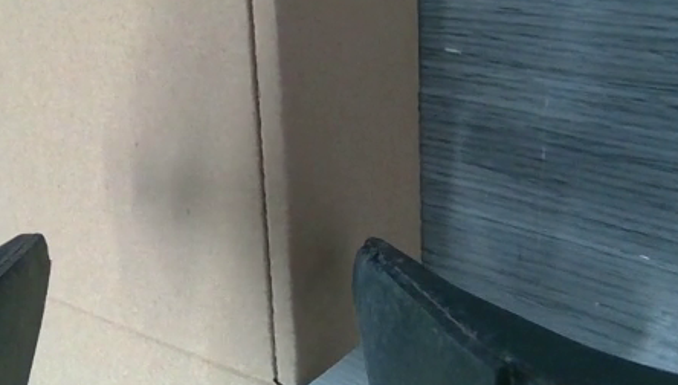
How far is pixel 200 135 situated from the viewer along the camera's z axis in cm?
14.2

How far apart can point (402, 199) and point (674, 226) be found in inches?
2.29

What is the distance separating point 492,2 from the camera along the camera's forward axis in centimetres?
16.5

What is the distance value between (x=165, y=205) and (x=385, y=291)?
0.190 feet

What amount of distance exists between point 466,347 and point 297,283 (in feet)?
0.18

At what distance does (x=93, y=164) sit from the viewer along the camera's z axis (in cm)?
16.7

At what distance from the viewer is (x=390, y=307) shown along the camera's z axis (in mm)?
125

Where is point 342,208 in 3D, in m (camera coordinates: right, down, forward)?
(0.000, 0.004, 0.152)

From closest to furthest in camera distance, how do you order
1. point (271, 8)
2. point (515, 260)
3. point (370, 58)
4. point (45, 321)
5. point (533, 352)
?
point (533, 352), point (271, 8), point (370, 58), point (515, 260), point (45, 321)

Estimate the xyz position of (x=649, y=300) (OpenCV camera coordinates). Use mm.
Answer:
(68, 24, 165)

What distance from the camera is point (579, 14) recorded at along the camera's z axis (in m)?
0.16

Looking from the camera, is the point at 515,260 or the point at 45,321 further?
the point at 45,321

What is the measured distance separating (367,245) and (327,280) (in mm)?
15

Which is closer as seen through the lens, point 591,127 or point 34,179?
point 591,127

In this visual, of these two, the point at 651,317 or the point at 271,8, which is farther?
the point at 651,317

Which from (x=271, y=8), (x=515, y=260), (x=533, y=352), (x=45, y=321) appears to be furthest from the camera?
(x=45, y=321)

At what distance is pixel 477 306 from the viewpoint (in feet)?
0.35

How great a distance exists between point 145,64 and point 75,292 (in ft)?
0.26

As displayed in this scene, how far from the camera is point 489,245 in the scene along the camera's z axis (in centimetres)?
18.3

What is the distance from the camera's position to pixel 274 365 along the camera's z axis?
147mm

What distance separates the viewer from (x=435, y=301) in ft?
0.35

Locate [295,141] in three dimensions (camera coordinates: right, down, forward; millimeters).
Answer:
(-9, -11, 136)

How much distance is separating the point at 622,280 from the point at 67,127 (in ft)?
0.47
